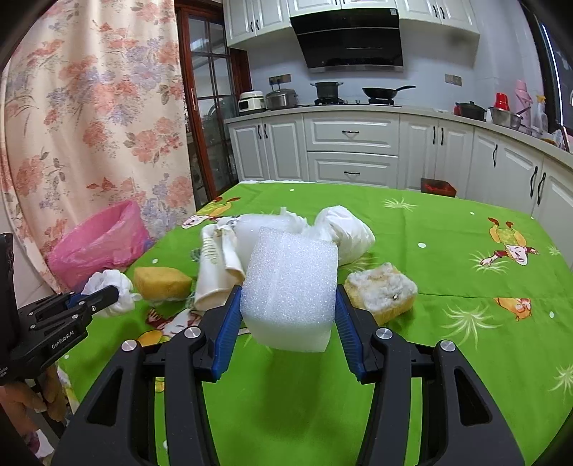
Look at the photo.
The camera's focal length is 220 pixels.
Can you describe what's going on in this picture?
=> A black gripper holds a pale, rounded object over a green patterned surface scattered with crumpled white items and other bits, with a kitchen of light grey cabinets behind.
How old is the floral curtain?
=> I can't tell the curtain's age from a photo.
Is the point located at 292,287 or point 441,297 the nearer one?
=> The point located at 292,287
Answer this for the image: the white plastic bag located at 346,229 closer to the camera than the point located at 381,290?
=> Nope
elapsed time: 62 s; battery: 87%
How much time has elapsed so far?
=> 62 seconds.
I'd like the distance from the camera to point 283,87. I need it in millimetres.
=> 1935 mm
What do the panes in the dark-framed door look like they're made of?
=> Glass, by the look of it.
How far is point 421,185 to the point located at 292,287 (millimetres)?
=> 1610 mm
